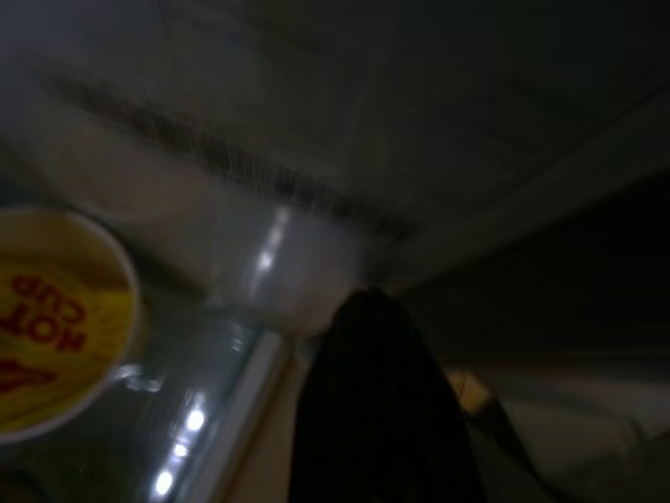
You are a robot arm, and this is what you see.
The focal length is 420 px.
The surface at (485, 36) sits 2 inches from the camera.
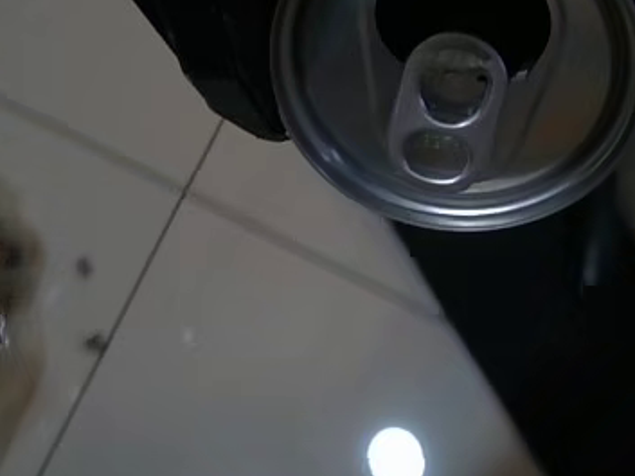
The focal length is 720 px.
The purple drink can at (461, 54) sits 3 inches from the camera.
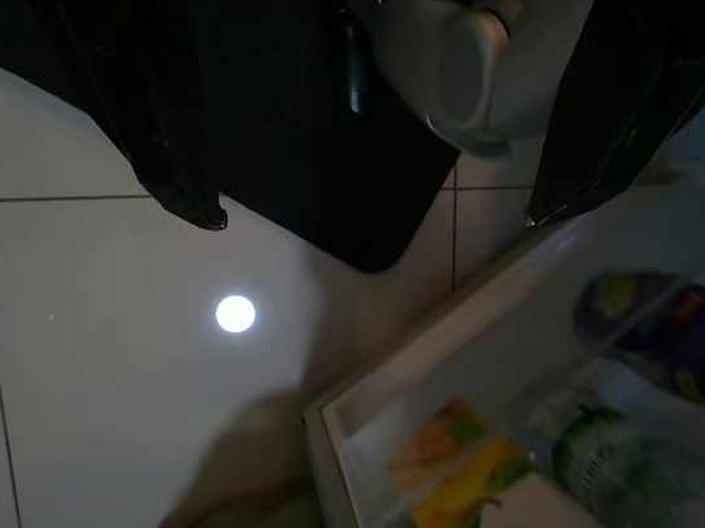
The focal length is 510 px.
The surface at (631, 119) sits 3 inches from the camera.
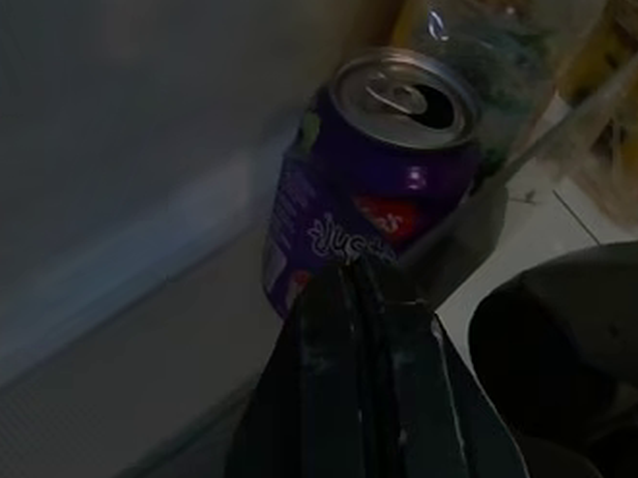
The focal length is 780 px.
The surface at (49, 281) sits 13 inches from the camera.
